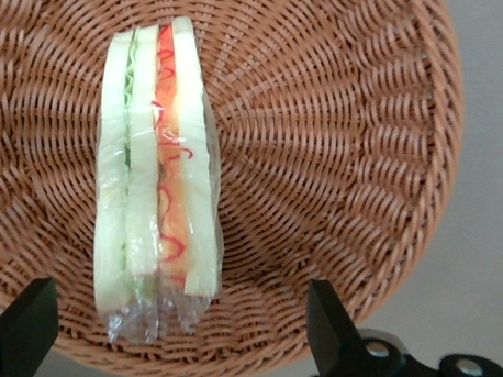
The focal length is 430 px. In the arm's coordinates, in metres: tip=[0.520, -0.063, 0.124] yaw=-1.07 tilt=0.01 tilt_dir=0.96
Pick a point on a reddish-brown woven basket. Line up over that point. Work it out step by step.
Reddish-brown woven basket: pixel (313, 1)
Going straight down, the gripper lands at: (186, 283)
Error right in the picture ~ 0.071 m
Error up in the picture ~ 0.124 m
Picture right, in the arm's axes = (cos(yaw), sin(yaw)) = (cos(-1.07), sin(-1.07)) = (0.480, -0.877)
Picture up, in the arm's axes = (-sin(yaw), cos(yaw)) = (0.877, 0.480)
Move = error right * picture right + error up * picture up = 0.071 * (0.480, -0.877) + 0.124 * (0.877, 0.480) = (0.143, -0.003) m
Target = tip + move = (0.520, -0.063) + (0.143, -0.003) = (0.663, -0.066) m
Length of the move = sqrt(0.143**2 + (-0.003)**2) = 0.143 m
Lined up to begin with (within 0.02 m)? 0.143 >= 0.02, so no
